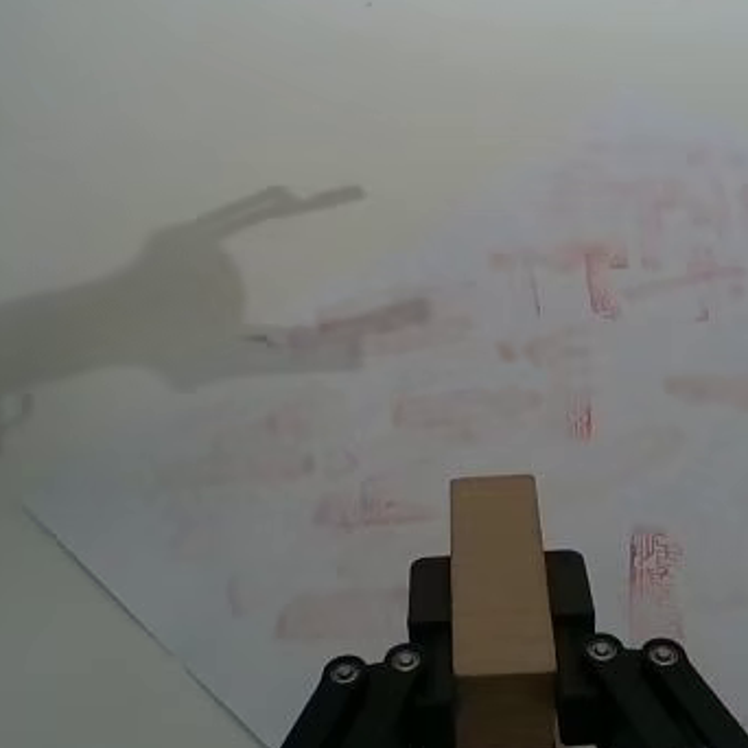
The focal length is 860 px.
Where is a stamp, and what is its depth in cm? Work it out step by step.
Pixel: (501, 600)
Edges: (452, 616), (552, 612)
Size in pixels = √((552 − 452)² + (616 − 612)²) = 100 px
Actual size ≈ 1.7 cm
Distance = focal length × actual size / size in pixels = 860 × 1.7 / 100 = 14.6 cm
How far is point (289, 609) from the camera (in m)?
0.198
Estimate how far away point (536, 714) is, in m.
0.143
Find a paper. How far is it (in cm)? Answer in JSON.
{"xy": [698, 316], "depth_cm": 27.6}
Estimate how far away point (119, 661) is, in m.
0.189
